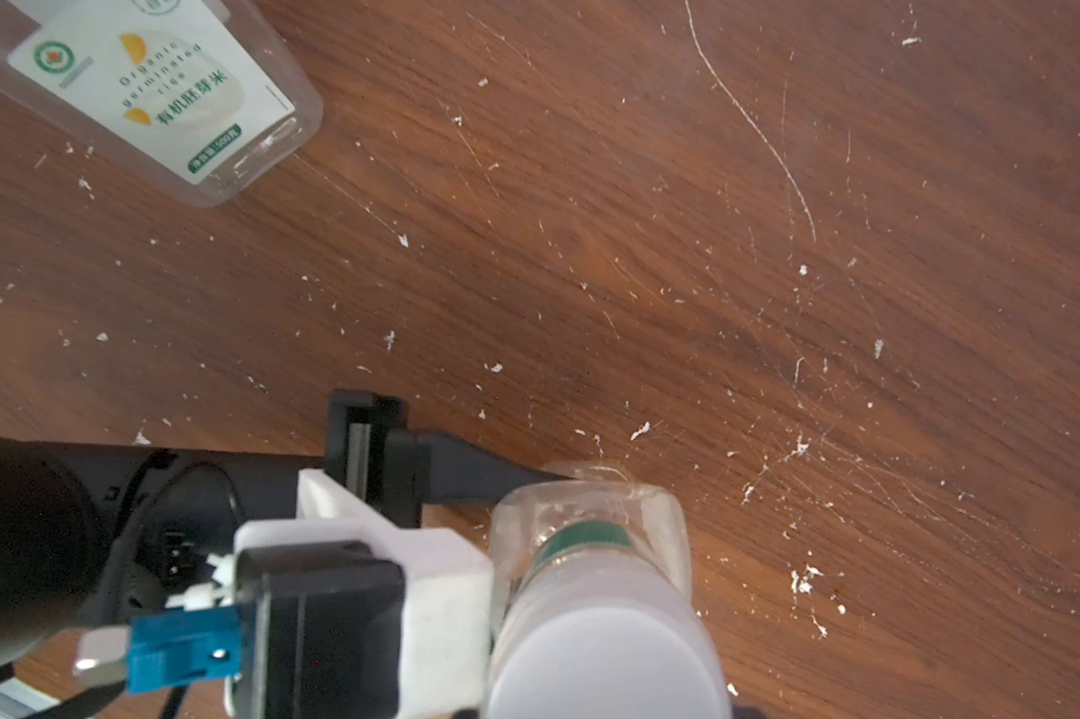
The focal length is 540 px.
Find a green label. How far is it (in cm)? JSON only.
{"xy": [223, 141], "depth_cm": 24.8}
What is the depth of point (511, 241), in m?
0.295
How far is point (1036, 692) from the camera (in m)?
0.308
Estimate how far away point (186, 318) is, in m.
0.282
